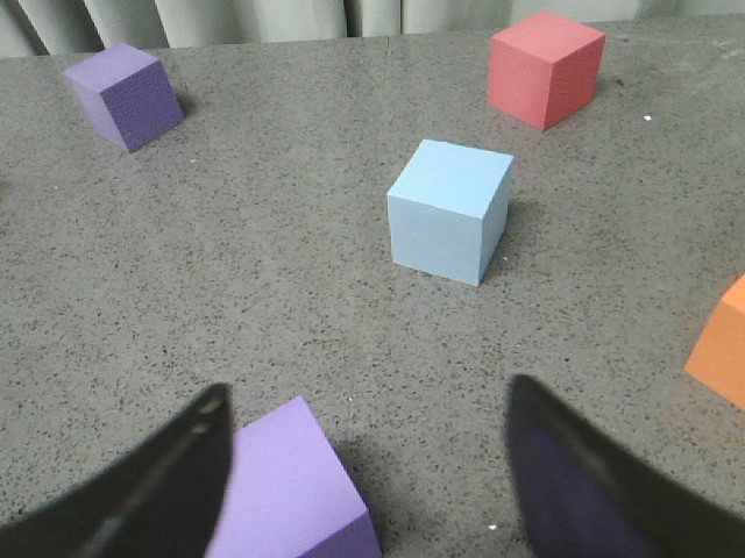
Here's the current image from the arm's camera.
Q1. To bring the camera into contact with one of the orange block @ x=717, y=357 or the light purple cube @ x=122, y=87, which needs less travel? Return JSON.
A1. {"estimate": "the orange block"}

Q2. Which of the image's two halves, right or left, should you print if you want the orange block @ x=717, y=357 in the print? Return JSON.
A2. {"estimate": "right"}

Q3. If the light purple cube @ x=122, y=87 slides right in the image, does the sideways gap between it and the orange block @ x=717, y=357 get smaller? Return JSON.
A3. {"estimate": "yes"}

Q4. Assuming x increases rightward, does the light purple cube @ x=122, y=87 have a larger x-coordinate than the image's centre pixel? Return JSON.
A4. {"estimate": "no"}

